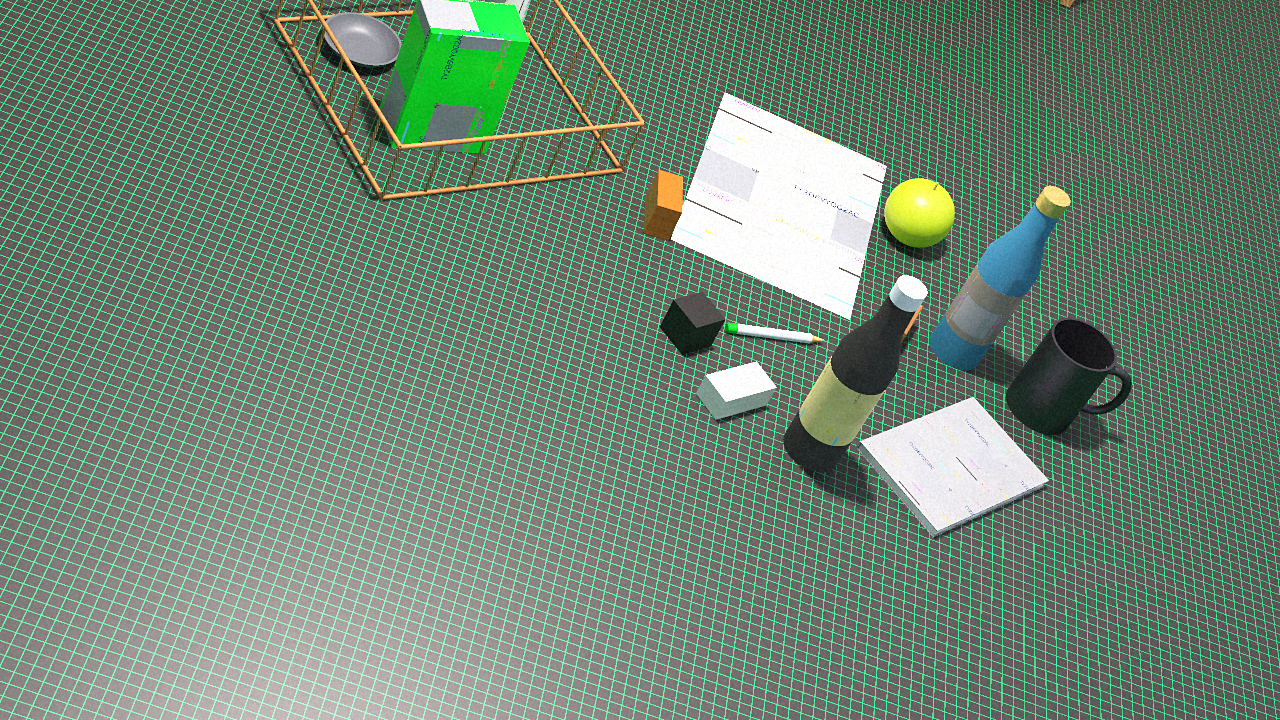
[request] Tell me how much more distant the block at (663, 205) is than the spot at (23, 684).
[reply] 0.60 m
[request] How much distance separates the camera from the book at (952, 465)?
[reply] 2.03 m
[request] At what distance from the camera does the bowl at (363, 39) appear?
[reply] 2.18 m
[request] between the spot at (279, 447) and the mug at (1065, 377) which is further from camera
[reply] The mug at (1065, 377)
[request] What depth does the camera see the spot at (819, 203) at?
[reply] 2.27 m
